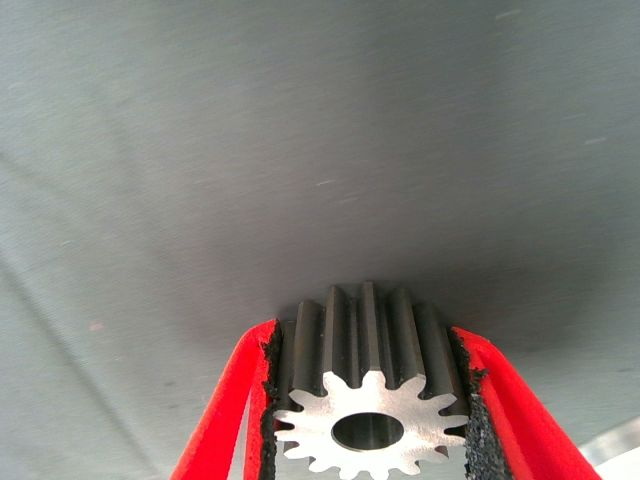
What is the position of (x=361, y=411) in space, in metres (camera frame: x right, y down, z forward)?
(0.007, 0.034, 0.078)

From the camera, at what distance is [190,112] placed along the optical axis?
70mm

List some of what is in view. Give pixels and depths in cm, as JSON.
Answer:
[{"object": "gear", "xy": [367, 401], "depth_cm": 7.7}]

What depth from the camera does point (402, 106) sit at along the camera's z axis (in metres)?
0.068

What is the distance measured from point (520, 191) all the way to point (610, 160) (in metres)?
0.016

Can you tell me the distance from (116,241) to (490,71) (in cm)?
8.2

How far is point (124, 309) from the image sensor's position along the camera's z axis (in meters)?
0.098

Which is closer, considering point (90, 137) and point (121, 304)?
point (90, 137)

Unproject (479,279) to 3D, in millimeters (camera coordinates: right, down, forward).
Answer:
(35, 8, 88)

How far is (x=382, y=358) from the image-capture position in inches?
2.99

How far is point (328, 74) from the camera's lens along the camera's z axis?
0.215 feet

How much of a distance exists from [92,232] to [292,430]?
0.203ft

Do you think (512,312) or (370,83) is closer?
(370,83)

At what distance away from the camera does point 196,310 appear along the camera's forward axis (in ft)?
0.317

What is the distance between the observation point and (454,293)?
3.55 inches

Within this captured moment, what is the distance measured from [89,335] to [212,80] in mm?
79

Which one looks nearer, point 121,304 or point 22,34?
point 22,34

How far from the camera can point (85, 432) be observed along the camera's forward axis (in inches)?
5.16
